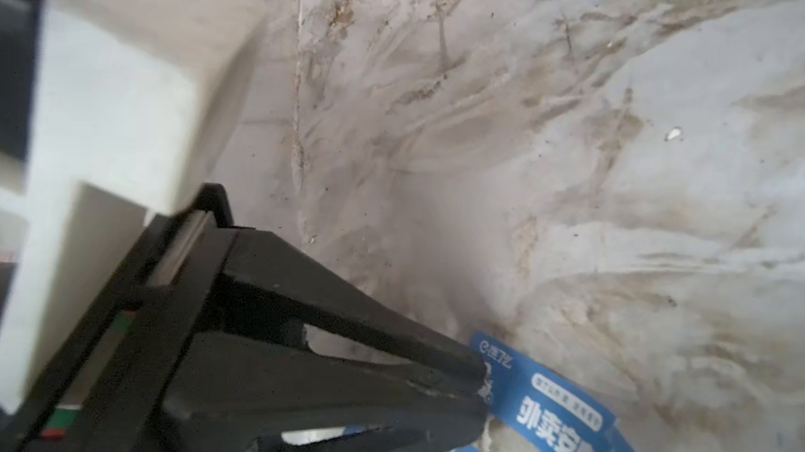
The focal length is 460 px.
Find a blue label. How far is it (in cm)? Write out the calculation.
Position in the image: (547, 409)
Opposite edges: (530, 441), (586, 392)
Apparent size = √((586 − 530)² + (441 − 392)²) = 74 px
True size ≈ 2.1 cm
Distance from the camera = focal length × true size ÷ apparent size = 460 × 2.1 ÷ 74 = 13.1 cm
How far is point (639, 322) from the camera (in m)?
0.123
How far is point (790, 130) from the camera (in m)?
0.112
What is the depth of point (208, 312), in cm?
12.0
